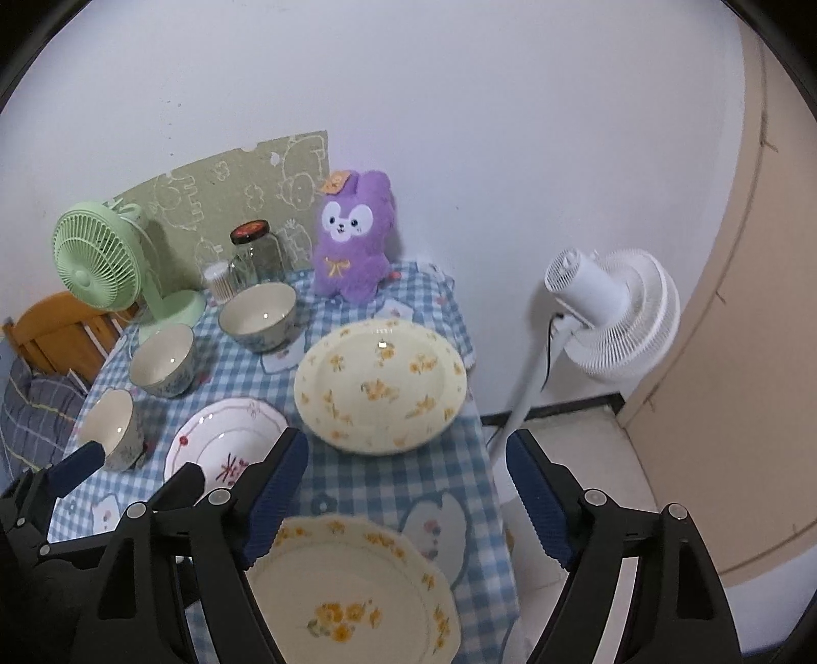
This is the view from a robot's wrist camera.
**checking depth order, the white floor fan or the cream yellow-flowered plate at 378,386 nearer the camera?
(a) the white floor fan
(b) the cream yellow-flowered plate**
(b)

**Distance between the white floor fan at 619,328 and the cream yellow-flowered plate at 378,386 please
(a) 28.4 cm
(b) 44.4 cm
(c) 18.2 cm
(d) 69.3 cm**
(b)

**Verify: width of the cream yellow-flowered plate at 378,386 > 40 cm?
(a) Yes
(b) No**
(b)

